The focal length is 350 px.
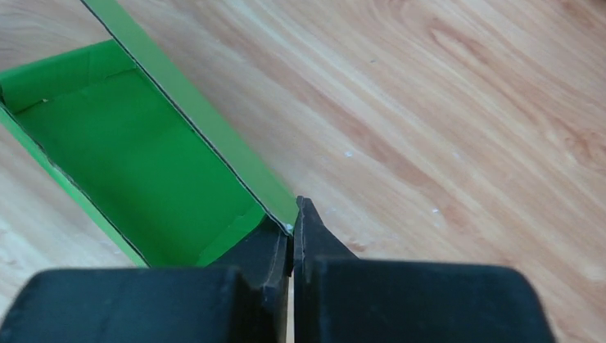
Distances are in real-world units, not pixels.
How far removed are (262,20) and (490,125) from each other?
170 mm

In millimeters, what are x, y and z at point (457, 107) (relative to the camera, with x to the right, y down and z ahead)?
(105, -44, 241)

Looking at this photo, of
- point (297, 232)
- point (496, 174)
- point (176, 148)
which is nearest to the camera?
point (297, 232)

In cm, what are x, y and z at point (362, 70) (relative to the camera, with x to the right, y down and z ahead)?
(3.9, -6.6, 23.2)

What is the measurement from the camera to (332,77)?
228mm

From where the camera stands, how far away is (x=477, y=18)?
0.813ft

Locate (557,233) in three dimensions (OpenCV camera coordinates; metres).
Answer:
(0.176, 0.043, 0.247)

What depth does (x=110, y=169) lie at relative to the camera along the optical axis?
169mm

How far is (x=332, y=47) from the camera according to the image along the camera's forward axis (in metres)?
0.229

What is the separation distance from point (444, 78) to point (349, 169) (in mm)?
92

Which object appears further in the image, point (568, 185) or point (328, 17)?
point (568, 185)

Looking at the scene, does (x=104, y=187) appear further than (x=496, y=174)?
No

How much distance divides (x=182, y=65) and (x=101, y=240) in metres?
0.115

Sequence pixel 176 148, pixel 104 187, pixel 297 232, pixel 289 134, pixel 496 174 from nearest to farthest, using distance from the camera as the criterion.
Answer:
pixel 297 232 → pixel 104 187 → pixel 176 148 → pixel 289 134 → pixel 496 174

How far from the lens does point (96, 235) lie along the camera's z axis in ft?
0.653

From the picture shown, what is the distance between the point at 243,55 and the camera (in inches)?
8.64

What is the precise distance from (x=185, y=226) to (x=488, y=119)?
209 mm

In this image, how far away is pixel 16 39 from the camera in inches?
7.81

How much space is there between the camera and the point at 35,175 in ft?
0.643

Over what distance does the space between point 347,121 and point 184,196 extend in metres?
0.111

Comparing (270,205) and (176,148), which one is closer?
(270,205)

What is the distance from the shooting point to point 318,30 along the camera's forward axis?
0.228 metres

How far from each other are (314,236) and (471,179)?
17.9 centimetres
